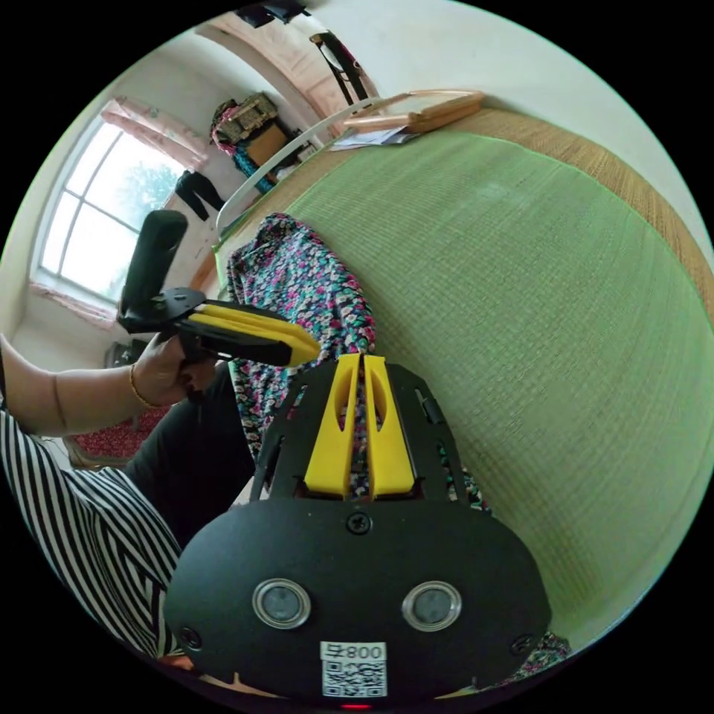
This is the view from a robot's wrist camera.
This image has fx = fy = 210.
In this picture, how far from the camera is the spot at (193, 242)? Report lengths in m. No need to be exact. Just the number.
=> 1.63
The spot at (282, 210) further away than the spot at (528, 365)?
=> Yes.
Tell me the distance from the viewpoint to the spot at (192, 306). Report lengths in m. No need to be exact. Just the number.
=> 0.13
